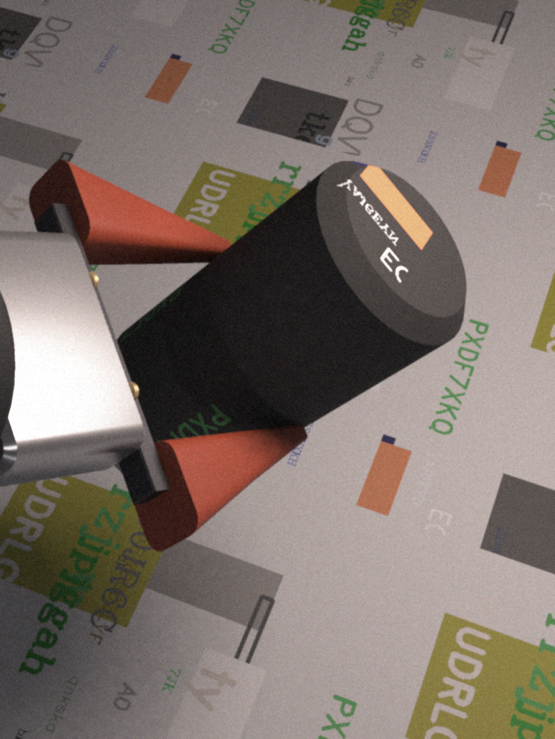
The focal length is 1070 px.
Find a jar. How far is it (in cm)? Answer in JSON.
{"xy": [300, 310], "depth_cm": 30.2}
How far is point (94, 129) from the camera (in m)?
0.63
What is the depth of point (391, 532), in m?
0.49
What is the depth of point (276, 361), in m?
0.31
